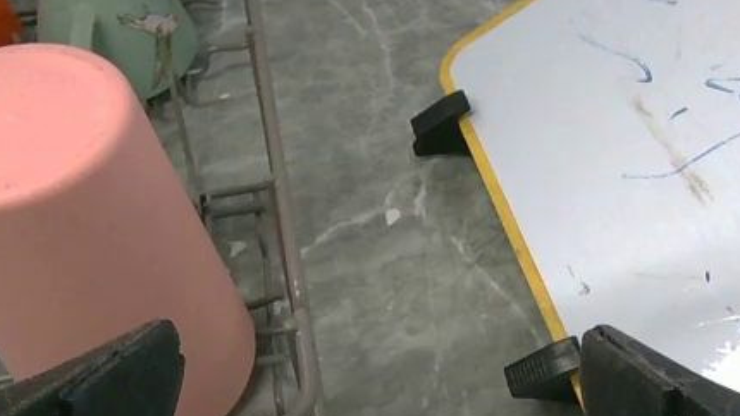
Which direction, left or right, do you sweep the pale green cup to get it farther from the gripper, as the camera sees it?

left

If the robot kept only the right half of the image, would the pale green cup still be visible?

no

